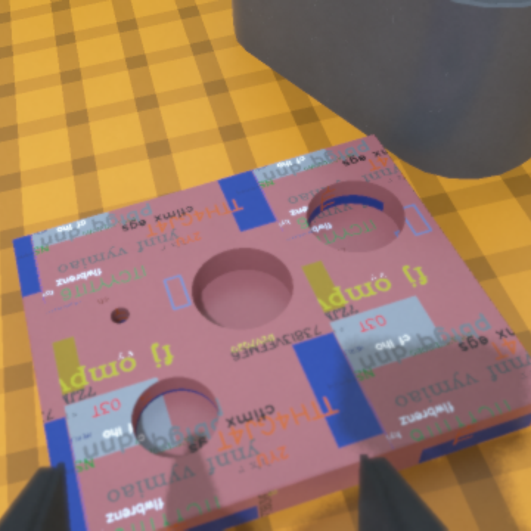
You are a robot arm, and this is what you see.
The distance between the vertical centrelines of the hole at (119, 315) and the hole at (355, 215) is 8 centimeters.
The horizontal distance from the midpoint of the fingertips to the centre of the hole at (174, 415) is 5 centimeters.
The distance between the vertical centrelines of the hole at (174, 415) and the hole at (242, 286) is 4 centimeters.
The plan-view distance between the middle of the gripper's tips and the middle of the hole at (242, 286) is 8 centimeters.
